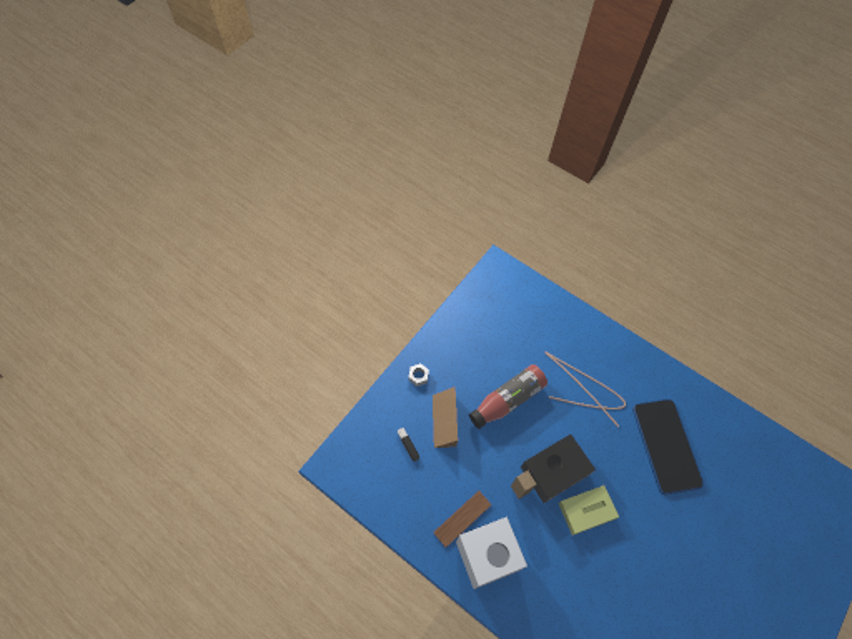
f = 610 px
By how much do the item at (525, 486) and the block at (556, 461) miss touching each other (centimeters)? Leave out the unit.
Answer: 1
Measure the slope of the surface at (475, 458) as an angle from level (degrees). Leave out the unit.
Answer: 0
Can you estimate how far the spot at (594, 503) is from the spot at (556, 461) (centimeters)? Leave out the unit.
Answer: 8
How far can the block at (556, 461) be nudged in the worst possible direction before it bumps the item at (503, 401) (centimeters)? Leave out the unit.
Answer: 8
